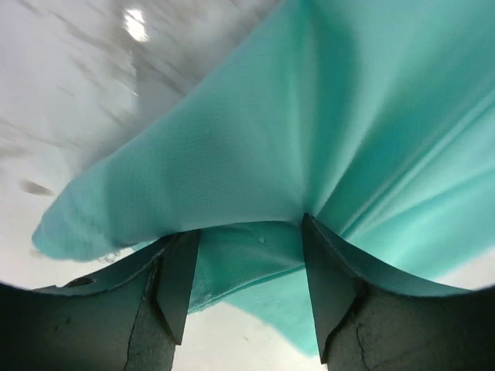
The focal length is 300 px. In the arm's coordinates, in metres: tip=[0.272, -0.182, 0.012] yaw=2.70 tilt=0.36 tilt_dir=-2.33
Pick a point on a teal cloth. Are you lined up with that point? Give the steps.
Teal cloth: pixel (349, 114)
Where the gripper would land: (248, 224)
Error right in the image ≈ 0.041 m
Error up in the image ≈ 0.056 m
Image right, in the arm's axes = (cos(yaw), sin(yaw)) = (cos(2.70), sin(2.70)) = (-0.904, 0.427)
Image up, in the arm's axes = (-sin(yaw), cos(yaw)) = (-0.427, -0.904)
Move = error right × image right + error up × image up = 0.041 × (-0.904, 0.427) + 0.056 × (-0.427, -0.904) = (-0.061, -0.033) m
Goal = tip + move = (0.272, -0.182) + (-0.061, -0.033) = (0.211, -0.215) m
Distance to move = √((-0.061)² + (-0.033)²) = 0.069 m
Lined up (within 0.02 m)? 0.069 ≥ 0.02, so no
